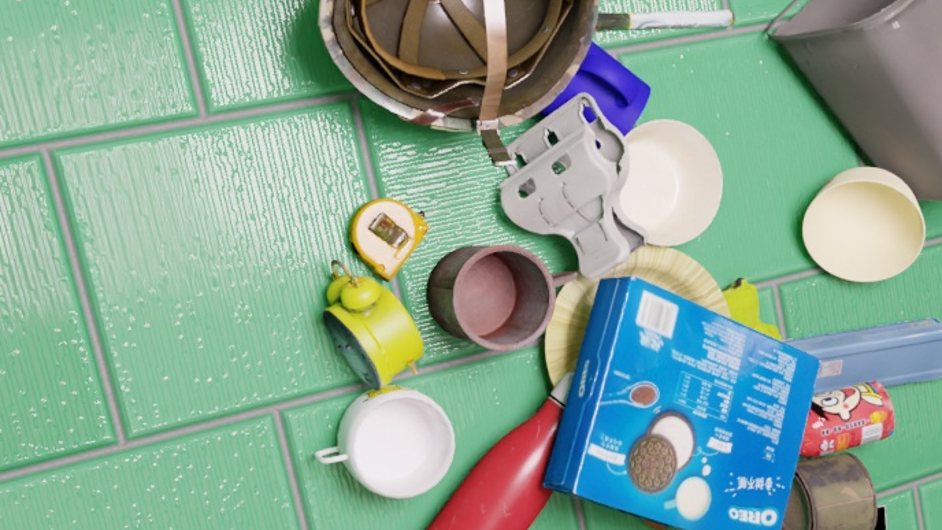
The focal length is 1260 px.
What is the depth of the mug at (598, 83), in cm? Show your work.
Endpoints: (595, 43), (543, 116)
True size ≈ 8.0 cm
Size in pixels = √((595 − 543)² + (116 − 43)²) = 90 px
Depth = focal length × true size / size in pixels = 1260 × 8.0 / 90 = 112.0 cm
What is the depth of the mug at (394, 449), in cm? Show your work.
Endpoints: (345, 411), (449, 470)
True size ≈ 10.4 cm
Size in pixels = √((449 − 345)² + (470 − 411)²) = 120 px
Depth = focal length × true size / size in pixels = 1260 × 10.4 / 120 = 109.2 cm
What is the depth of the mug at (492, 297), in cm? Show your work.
Endpoints: (429, 277), (576, 277)
True size ≈ 12.9 cm
Size in pixels = 576 − 429 = 147 px
Depth = focal length × true size / size in pixels = 1260 × 12.9 / 147 = 110.6 cm
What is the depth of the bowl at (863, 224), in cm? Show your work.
Endpoints: (801, 226), (926, 226)
True size ≈ 12.5 cm
Size in pixels = 926 − 801 = 125 px
Depth = focal length × true size / size in pixels = 1260 × 12.5 / 125 = 126.0 cm
